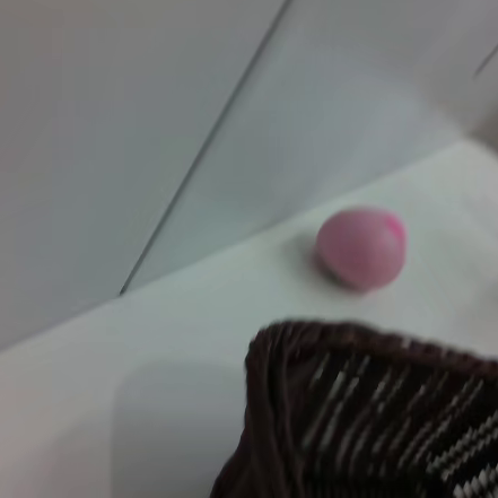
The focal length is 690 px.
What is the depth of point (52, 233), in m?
0.30
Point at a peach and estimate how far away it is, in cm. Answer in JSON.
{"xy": [360, 247], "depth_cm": 49.2}
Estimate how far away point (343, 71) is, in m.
0.40
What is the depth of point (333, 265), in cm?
50.5
